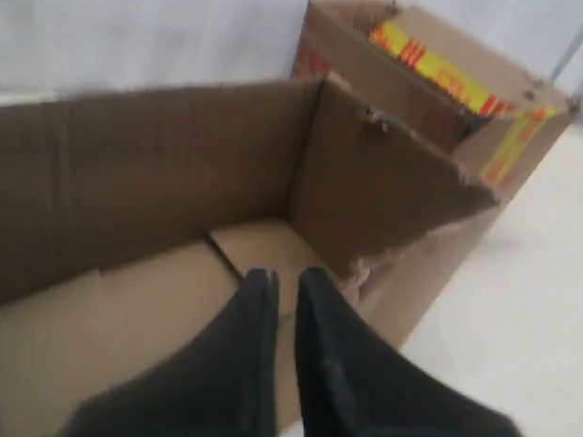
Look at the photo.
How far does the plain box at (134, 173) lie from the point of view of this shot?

about 14.9 inches

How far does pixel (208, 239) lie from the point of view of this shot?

about 18.9 inches

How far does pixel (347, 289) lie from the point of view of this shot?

about 8.8 inches

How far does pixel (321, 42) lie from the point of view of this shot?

about 23.3 inches

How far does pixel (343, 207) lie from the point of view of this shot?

about 17.8 inches

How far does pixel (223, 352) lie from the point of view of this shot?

about 3.0 inches

